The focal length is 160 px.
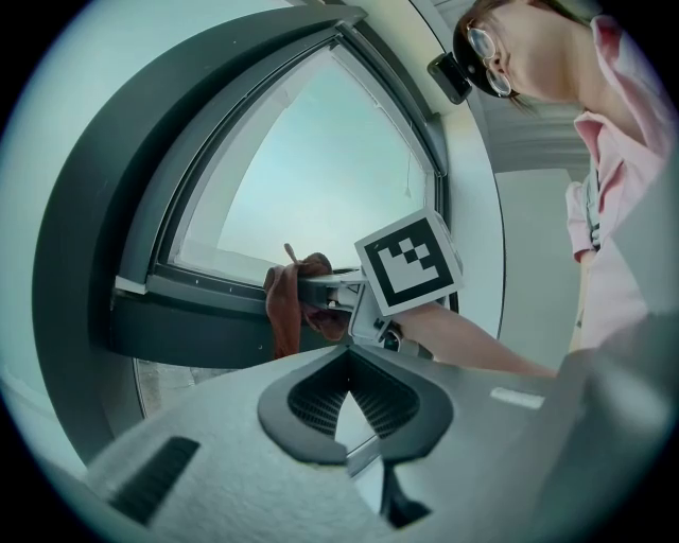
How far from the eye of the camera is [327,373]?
0.266ft

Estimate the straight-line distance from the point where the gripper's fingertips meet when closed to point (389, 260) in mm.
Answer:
65

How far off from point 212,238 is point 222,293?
0.098 m

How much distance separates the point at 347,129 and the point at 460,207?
2.248 feet

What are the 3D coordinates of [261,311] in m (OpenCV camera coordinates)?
(-0.096, 0.050, 0.174)

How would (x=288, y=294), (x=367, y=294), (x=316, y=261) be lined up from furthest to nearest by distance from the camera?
1. (x=316, y=261)
2. (x=288, y=294)
3. (x=367, y=294)

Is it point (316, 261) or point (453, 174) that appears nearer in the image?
point (316, 261)

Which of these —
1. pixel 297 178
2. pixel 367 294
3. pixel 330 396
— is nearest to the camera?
pixel 330 396

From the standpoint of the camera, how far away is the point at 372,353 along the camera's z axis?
0.093m

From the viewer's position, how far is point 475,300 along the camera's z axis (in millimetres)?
571

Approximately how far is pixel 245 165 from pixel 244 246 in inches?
5.22

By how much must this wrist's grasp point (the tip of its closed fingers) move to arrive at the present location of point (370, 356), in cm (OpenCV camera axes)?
(0.9, 0.0, -2.1)

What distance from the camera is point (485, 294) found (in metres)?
0.548

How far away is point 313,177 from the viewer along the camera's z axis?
0.299 meters

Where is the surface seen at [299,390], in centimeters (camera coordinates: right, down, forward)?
(-2.0, 5.6, 6.2)

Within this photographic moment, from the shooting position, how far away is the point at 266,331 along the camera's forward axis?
0.607ft

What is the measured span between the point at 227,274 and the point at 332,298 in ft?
0.544

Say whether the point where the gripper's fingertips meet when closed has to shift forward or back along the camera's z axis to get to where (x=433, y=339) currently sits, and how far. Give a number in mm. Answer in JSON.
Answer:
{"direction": "forward", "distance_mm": 24}

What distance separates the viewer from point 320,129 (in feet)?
0.987

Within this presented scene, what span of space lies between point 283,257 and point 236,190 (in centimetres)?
13.3

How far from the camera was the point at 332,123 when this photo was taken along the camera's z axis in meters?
0.321

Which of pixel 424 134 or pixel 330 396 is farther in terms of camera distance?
pixel 424 134

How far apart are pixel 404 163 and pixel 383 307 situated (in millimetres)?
698

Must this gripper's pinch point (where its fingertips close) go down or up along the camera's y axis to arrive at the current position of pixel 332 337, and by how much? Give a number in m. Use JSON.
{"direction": "down", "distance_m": 0.029}

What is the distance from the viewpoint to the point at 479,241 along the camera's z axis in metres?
0.607

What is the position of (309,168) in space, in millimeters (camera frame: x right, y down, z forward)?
(-68, -204, 291)

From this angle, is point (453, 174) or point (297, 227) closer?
point (297, 227)
